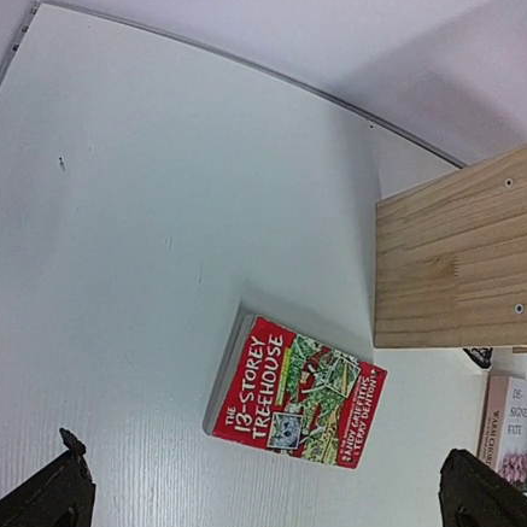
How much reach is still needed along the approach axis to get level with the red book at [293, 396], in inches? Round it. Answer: roughly 10 inches
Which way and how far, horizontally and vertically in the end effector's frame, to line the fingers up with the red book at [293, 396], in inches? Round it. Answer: right by 1 inch, down by 9 inches
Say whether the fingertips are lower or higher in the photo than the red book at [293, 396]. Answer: lower
